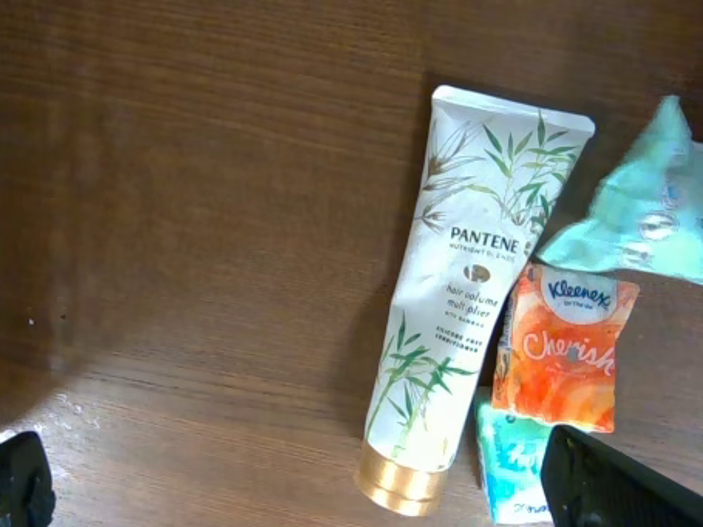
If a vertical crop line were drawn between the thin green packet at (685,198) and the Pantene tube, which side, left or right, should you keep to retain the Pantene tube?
Left.
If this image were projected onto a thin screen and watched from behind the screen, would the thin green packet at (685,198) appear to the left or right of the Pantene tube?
Left.
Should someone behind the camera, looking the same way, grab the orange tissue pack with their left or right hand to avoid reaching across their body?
Right.
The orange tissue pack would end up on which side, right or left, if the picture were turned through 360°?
Right.
